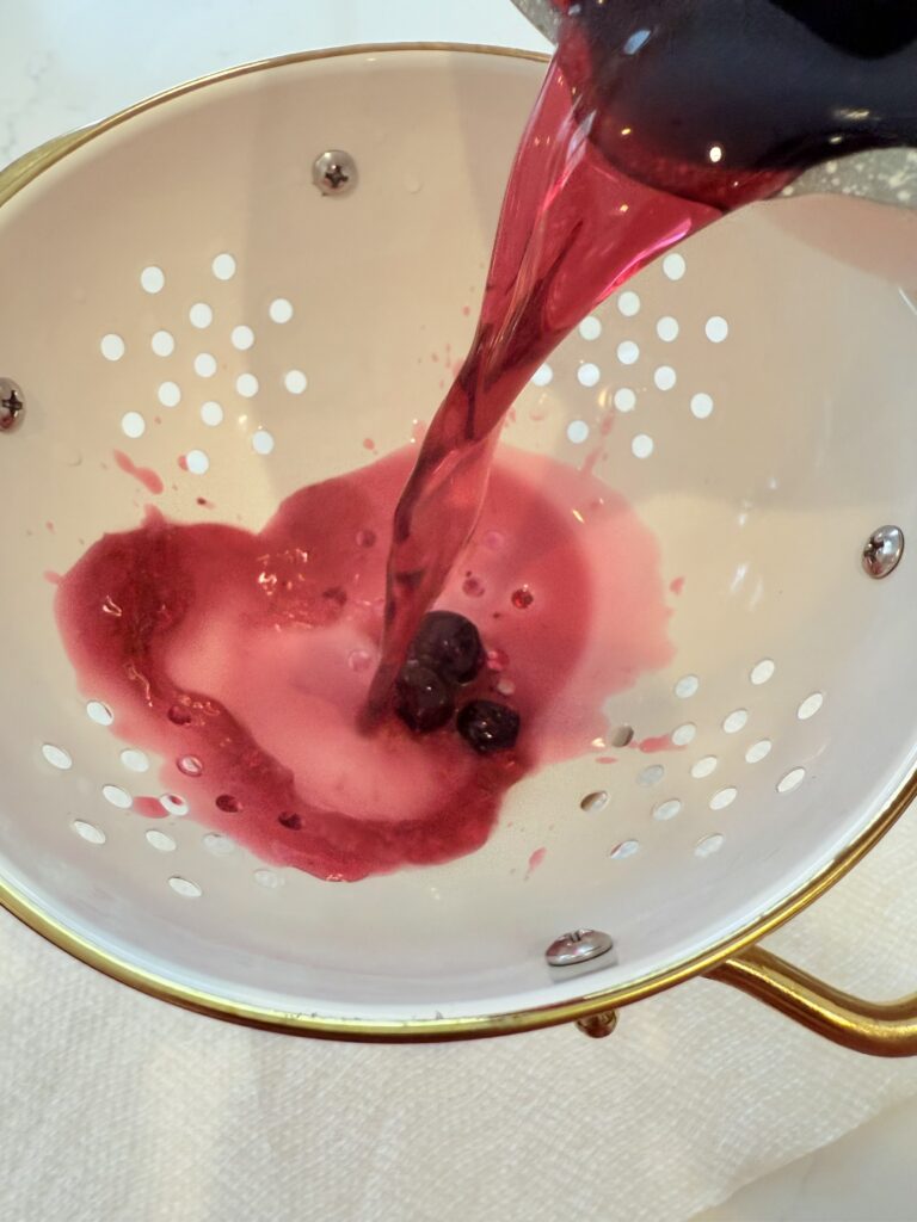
Out of the screw head on rivet near (577, 948) and the blueberry near (449, 647), the one further from the camera is the blueberry.
distance from the screw head on rivet near (577, 948) to the blueberry near (449, 647) is roughly 98 millimeters
The true length of the screw head on rivet near (577, 948), not its pixel size, is 11 millimeters.
Edge to edge, the blueberry near (449, 647) spans 16 millimeters.
